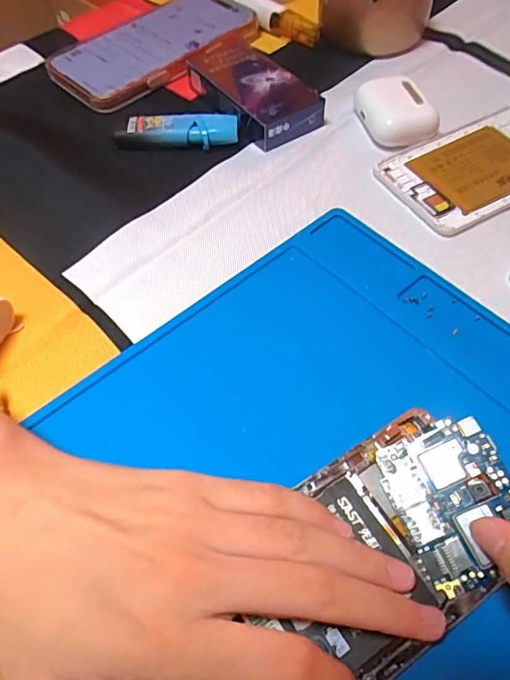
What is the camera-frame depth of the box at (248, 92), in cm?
34.4
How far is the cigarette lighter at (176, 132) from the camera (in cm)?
32.9
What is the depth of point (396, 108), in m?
0.32
